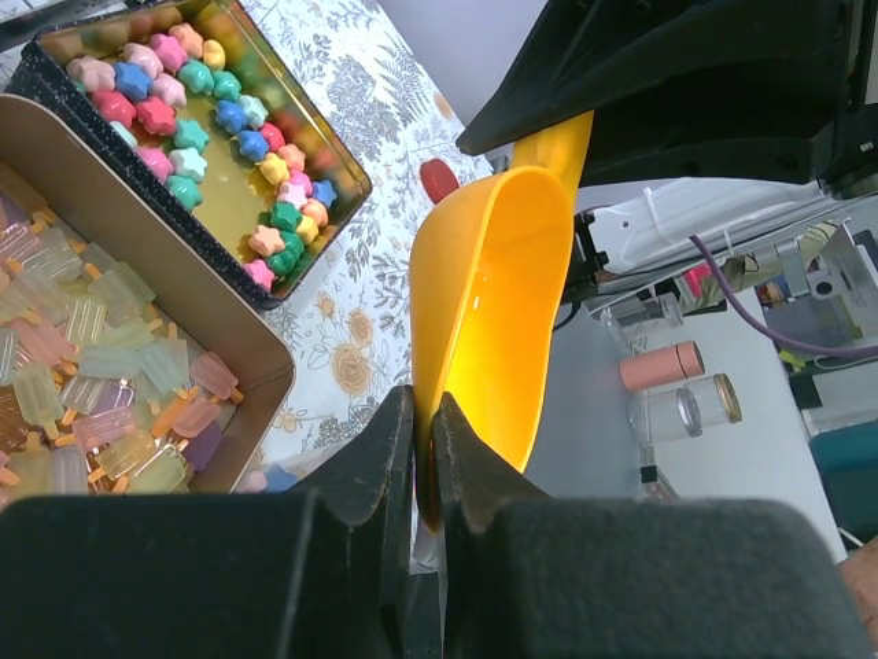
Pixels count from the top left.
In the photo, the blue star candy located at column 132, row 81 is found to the left of the gripper.
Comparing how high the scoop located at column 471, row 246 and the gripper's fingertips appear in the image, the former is higher.
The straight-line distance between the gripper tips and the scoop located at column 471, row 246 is 0.04 m.
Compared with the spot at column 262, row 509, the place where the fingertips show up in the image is higher.
